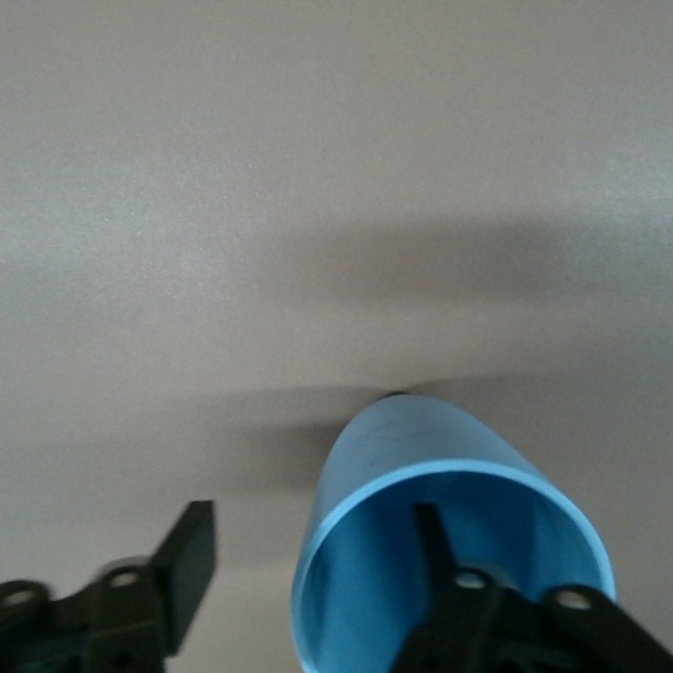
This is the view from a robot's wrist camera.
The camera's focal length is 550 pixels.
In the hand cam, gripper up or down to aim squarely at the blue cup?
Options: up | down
up
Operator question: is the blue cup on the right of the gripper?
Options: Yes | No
Yes
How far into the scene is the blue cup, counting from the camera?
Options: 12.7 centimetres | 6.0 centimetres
12.7 centimetres
